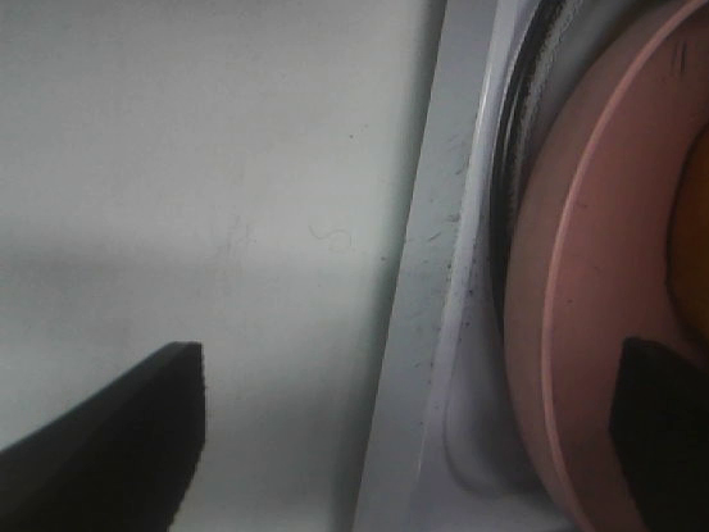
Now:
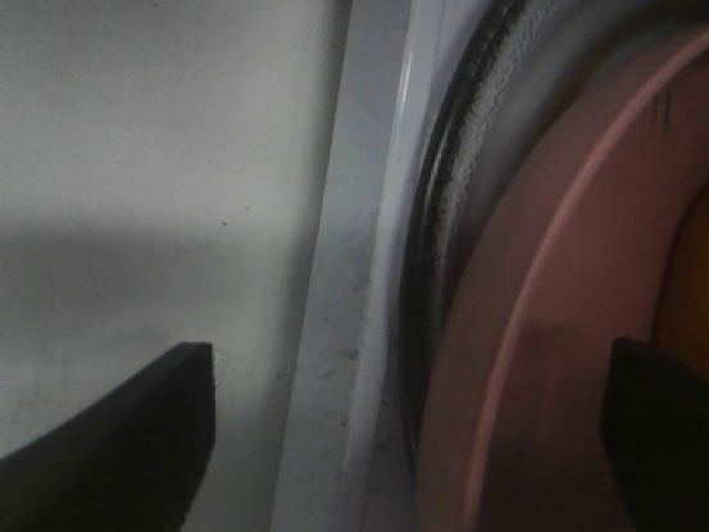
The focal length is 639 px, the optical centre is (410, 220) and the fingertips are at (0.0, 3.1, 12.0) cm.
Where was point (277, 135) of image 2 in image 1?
[388, 72]
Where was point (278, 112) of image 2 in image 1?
[390, 55]
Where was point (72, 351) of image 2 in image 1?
[252, 218]
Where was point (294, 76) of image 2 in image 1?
[402, 27]
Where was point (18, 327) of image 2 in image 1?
[221, 195]
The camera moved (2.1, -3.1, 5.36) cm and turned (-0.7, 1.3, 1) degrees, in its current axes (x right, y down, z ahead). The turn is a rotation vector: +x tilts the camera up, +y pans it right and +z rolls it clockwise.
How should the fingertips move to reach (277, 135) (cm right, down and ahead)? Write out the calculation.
Same point in image 1: (388, 72)
Lens distortion: small
With the camera's turn undone = (388, 72) rotated by (0.7, -1.3, -1) degrees = (371, 64)
Disparity in x = 371 − 277 = 94 px
Pixels from centre = 371 − 410 = -39 px
Depth = (focal length × move right − pixels from centre × move ahead) / disparity = (639 × 2.1 − (-39) × 5.36) / 94 = (1341.9 − (-209.04)) / 94 = 1550.94 / 94 = 16.5 cm
Right of the camera = (x − centre x) × depth / focal length = (277 − 410) × 16.5 / 639 = -3.4 cm
Down from the camera = (y − centre y) × depth / focal length = (135 − 220) × 16.5 / 639 = -2.2 cm
Offset = (right, down, depth) − fingertips = (-3.4, -2.2, 16.5) − (0.0, 3.1, 12.0) = (-3.4, -5.3, 4.5) cm
Would closing now pinch that exact spot? no
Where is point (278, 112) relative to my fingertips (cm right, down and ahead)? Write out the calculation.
Same point in image 1: (390, 55)
Lens distortion: small
With the camera's turn undone = (390, 55) rotated by (0.7, -1.3, -1) degrees = (372, 47)
Disparity in x = 372 − 278 = 94 px
Pixels from centre = 372 − 410 = -38 px
Depth = (focal length × move right − pixels from centre × move ahead) / disparity = (639 × 2.1 − (-38) × 5.36) / 94 = (1341.9 − (-203.68)) / 94 = 1545.58 / 94 = 16.4 cm
Right of the camera = (x − centre x) × depth / focal length = (278 − 410) × 16.4 / 639 = -3.4 cm
Down from the camera = (y − centre y) × depth / focal length = (112 − 220) × 16.4 / 639 = -2.8 cm
Offset = (right, down, depth) − fingertips = (-3.4, -2.8, 16.4) − (0.0, 3.1, 12.0) = (-3.4, -5.9, 4.4) cm
Would closing now pinch that exact spot? no
